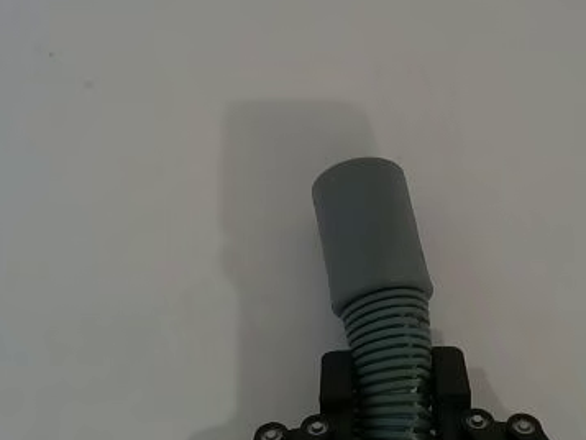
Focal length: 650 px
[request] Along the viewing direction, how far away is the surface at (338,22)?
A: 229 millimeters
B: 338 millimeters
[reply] A
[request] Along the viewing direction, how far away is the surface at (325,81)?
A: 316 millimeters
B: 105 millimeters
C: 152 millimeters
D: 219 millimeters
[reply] D
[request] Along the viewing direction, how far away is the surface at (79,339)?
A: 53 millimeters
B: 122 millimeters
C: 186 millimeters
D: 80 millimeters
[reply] C
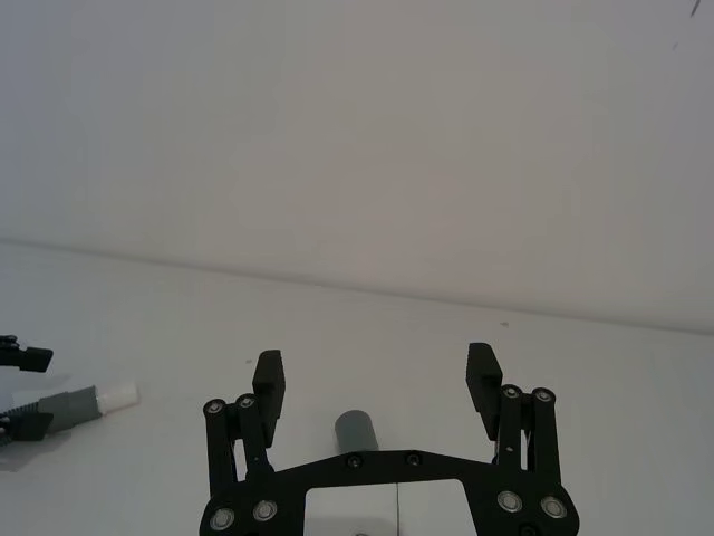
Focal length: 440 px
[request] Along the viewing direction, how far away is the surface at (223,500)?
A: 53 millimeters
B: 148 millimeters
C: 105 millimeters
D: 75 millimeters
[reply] C
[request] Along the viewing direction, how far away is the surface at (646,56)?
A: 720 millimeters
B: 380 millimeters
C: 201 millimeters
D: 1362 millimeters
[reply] B
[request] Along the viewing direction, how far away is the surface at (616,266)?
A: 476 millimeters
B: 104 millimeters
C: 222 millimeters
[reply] A
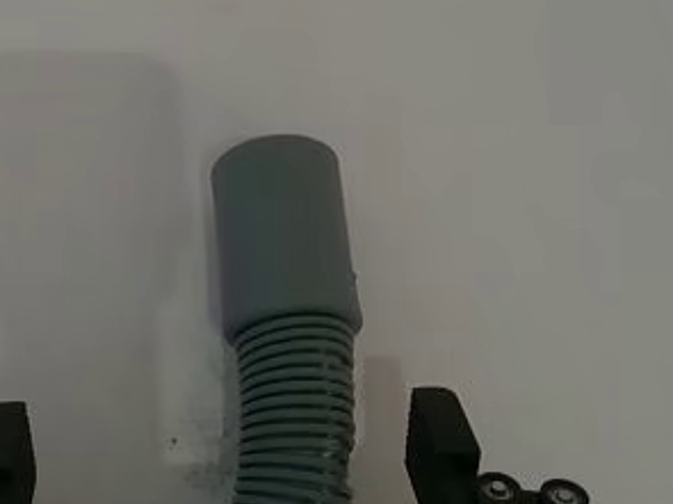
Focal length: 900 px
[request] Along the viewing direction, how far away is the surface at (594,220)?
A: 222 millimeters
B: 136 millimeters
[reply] A
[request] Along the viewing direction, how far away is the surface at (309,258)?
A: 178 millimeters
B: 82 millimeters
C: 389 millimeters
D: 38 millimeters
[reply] A
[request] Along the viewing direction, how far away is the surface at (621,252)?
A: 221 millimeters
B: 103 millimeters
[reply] A
